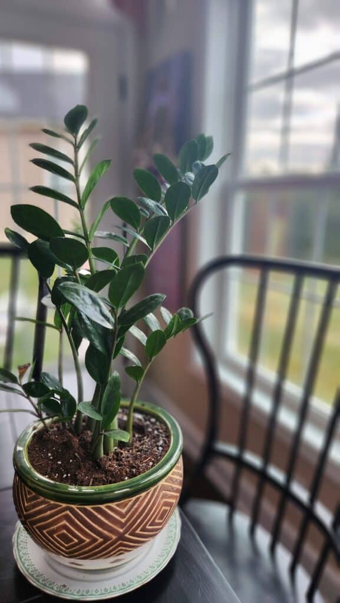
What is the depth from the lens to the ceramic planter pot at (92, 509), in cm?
38.4
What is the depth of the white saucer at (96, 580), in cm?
42.9
